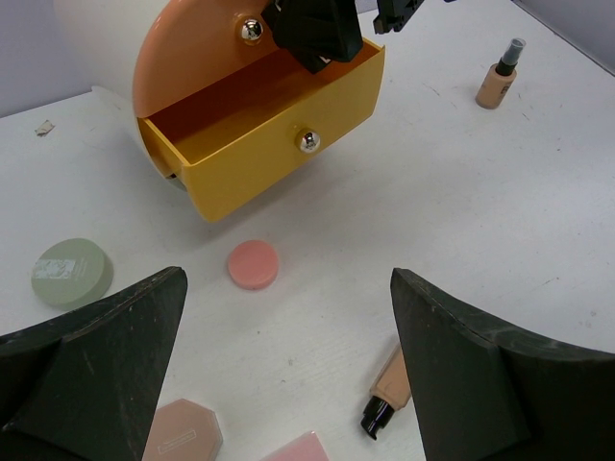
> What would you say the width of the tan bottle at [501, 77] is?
about 1.4in
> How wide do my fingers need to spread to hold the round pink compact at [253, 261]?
about 2.2in
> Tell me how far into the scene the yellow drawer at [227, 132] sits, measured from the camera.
about 15.4in
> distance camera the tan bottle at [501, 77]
about 20.2in
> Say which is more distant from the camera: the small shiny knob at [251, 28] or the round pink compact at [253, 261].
the round pink compact
